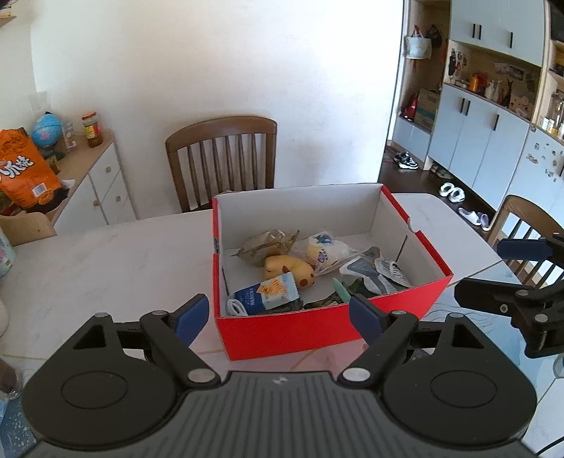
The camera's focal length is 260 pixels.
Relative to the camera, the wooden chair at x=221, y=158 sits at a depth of 41 inches.
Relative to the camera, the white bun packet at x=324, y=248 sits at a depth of 15 inches.
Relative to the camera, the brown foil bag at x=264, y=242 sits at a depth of 15 inches.
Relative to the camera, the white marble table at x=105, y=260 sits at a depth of 16 inches.
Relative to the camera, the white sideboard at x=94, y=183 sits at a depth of 28 inches.
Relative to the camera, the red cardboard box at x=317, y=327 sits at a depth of 10 inches.
